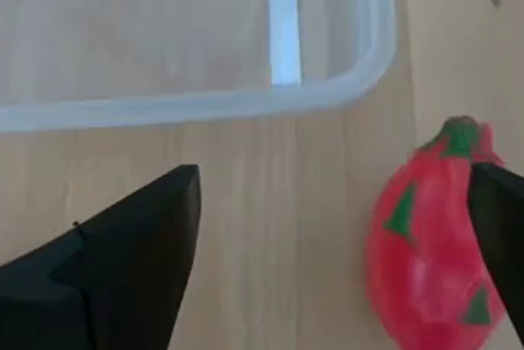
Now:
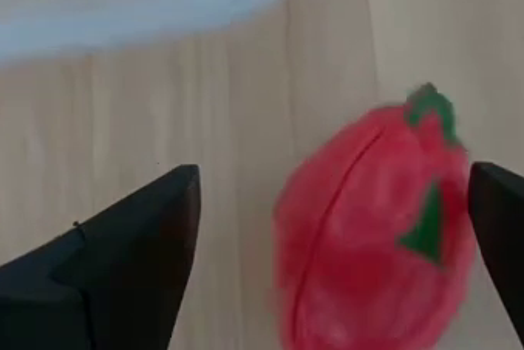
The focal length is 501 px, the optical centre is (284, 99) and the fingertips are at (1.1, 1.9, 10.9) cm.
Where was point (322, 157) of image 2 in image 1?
[372, 209]
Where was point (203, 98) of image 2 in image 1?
[274, 165]
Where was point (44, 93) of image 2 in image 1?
[141, 154]
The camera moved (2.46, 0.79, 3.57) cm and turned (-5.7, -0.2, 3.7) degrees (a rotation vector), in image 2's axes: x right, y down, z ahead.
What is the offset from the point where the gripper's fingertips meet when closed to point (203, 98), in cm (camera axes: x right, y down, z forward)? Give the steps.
In image 1: (274, 165)
Lens distortion: small
With the camera's turn undone = (274, 165) rotated by (5.7, 0.2, -3.7) degrees = (278, 115)
Shift in x = 278 − 203 = 75 px
Pixels from centre = 278 − 284 = -6 px
Depth = (focal length × move right − pixels from centre × move ahead) / shift = (501 × 2.46 − (-6) × 3.57) / 75 = (1232.46 − (-21.42)) / 75 = 1253.88 / 75 = 16.7 cm
Right of the camera = (x − centre x) × depth / focal length = (203 − 284) × 16.7 / 501 = -2.7 cm
Down from the camera = (y − centre y) × depth / focal length = (98 − 99) × 16.7 / 501 = 0.0 cm
Offset = (right, down, depth) − fingertips = (-2.7, 0.0, 16.7) − (1.1, 1.9, 10.9) = (-3.8, -1.9, 5.8) cm
Between the fingers? no
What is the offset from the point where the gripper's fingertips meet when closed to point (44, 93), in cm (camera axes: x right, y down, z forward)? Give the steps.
In image 1: (141, 154)
Lens distortion: small
With the camera's turn undone = (141, 154) rotated by (5.7, 0.2, -3.7) degrees = (146, 113)
Shift in x = 146 − 44 = 102 px
Pixels from centre = 146 − 284 = -138 px
Depth = (focal length × move right − pixels from centre × move ahead) / shift = (501 × 2.46 − (-138) × 3.57) / 102 = (1232.46 − (-492.66)) / 102 = 1725.12 / 102 = 16.9 cm
Right of the camera = (x − centre x) × depth / focal length = (44 − 284) × 16.9 / 501 = -8.1 cm
Down from the camera = (y − centre y) × depth / focal length = (93 − 99) × 16.9 / 501 = -0.2 cm
Offset = (right, down, depth) − fingertips = (-8.1, -0.2, 16.9) − (1.1, 1.9, 10.9) = (-9.2, -2.1, 6.0) cm
Between the fingers? no
